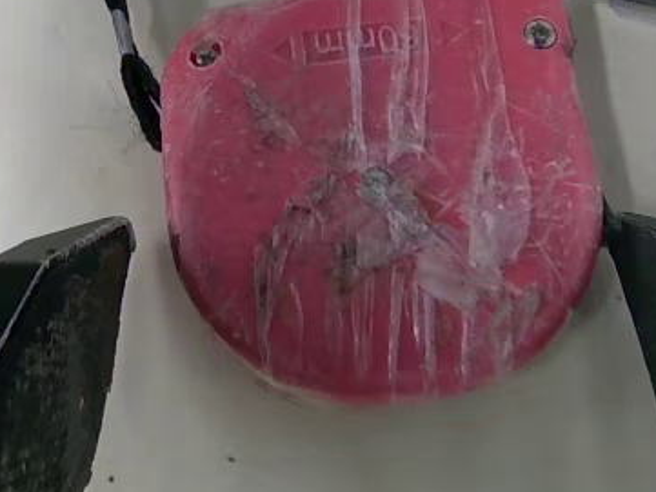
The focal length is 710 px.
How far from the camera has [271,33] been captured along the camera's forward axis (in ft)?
0.312

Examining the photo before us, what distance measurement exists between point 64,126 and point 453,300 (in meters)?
0.067

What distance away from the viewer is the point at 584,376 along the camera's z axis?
10.5 cm

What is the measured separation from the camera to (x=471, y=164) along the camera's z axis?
0.301 feet

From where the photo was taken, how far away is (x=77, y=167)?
0.112 meters

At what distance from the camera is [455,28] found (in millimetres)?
97

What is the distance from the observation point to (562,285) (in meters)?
0.092

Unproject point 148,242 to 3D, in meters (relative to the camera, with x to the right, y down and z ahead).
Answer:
(-0.028, -0.001, 0.110)

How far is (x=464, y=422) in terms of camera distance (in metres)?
0.104

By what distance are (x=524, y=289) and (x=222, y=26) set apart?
0.053 meters

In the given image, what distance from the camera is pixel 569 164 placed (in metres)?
0.093

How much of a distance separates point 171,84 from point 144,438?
0.162 feet

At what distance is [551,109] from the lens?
3.73 inches

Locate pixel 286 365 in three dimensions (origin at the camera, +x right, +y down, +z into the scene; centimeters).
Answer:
(-0.5, 1.5, 9.0)

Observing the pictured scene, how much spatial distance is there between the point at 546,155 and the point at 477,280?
19 millimetres

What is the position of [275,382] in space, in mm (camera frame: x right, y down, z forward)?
(-7, 17, 91)

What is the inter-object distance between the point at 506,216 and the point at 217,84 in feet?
0.136
